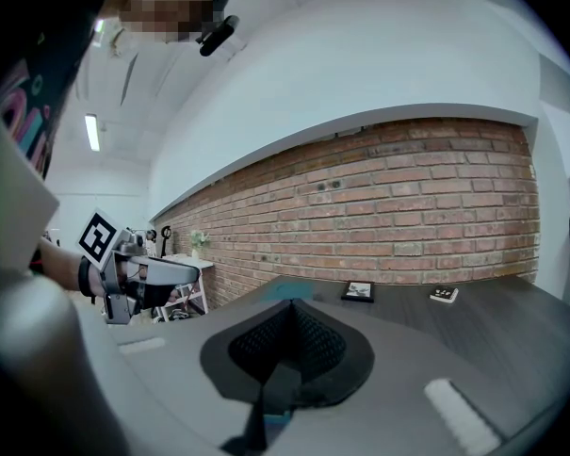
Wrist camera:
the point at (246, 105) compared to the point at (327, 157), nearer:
point at (327, 157)
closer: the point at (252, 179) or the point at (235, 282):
point at (252, 179)
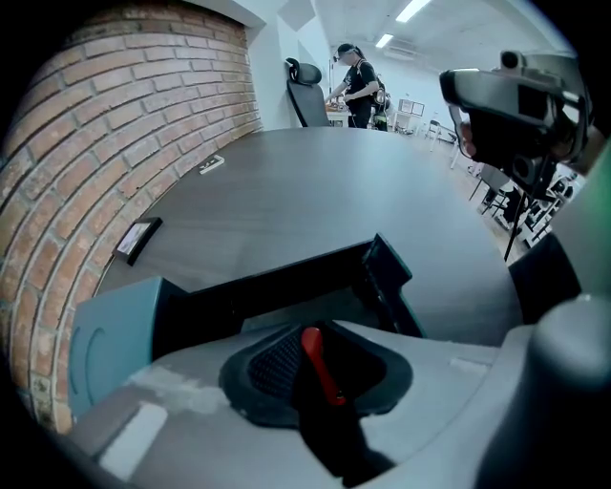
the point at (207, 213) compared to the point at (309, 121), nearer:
point at (207, 213)
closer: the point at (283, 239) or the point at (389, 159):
point at (283, 239)
